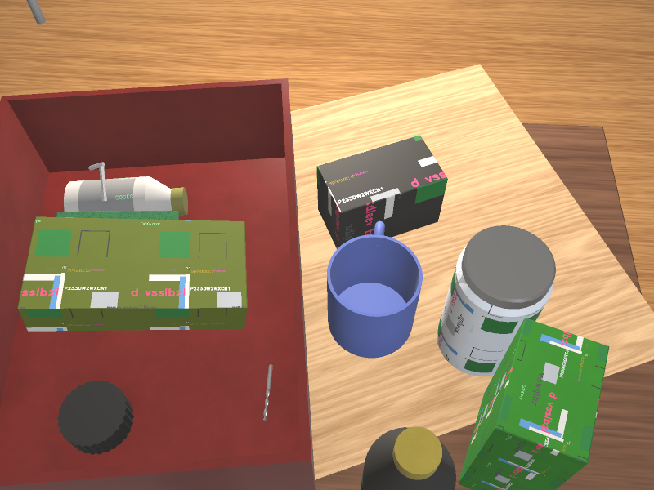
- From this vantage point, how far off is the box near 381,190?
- 25.6 in
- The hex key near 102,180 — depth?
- 26.4 in
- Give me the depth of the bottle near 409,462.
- 15.7 in
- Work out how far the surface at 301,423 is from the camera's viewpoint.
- 18.8 in
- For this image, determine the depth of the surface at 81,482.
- 18.2 in
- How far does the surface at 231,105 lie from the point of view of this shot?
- 27.5 in
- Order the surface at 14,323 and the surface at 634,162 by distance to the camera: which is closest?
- The surface at 14,323
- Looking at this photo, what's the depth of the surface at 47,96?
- 26.4 in
